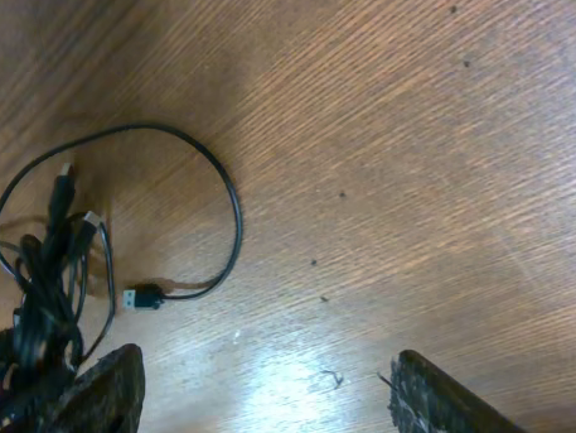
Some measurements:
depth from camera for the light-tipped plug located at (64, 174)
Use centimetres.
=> 25.7
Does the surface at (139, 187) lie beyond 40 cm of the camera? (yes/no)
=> No.
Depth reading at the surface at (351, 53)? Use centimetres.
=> 17.8
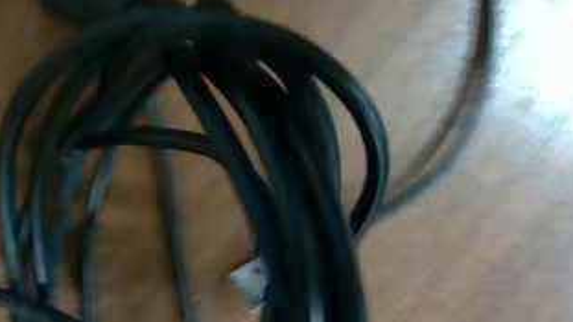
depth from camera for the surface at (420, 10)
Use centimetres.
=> 16.6
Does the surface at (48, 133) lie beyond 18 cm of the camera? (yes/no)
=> No.
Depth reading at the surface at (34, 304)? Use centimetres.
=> 13.8
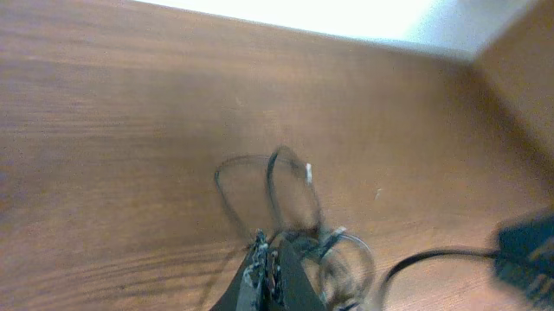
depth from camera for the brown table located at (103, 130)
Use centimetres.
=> 30.2
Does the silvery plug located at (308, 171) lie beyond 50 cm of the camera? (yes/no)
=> No.
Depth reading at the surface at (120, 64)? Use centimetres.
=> 35.8
